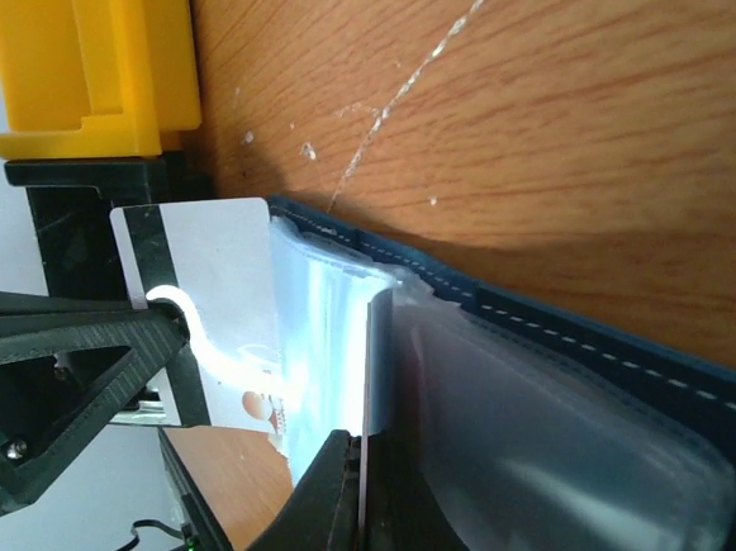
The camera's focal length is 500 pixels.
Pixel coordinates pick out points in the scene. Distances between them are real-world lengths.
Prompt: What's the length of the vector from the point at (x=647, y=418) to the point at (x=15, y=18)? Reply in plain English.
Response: About 0.363 m apart.

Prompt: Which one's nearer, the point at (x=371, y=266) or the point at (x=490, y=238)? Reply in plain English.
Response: Pretty sure it's the point at (x=490, y=238).

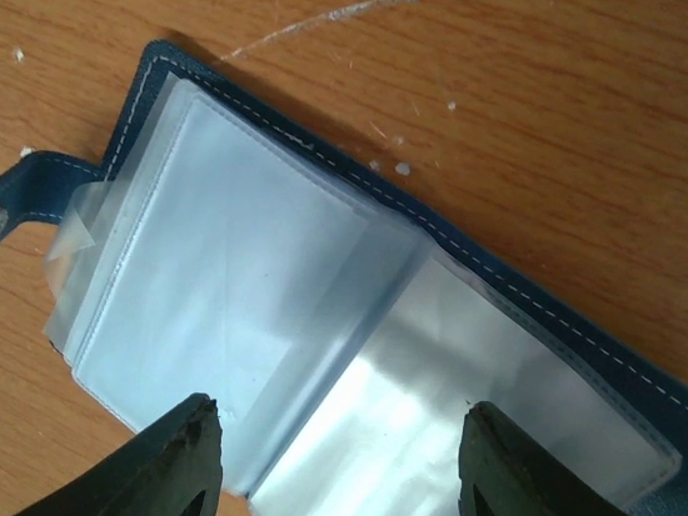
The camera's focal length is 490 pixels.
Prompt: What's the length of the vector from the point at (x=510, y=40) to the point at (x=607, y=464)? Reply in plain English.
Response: About 0.088 m apart.

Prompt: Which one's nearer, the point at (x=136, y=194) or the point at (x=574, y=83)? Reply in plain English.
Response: Pretty sure it's the point at (x=574, y=83).

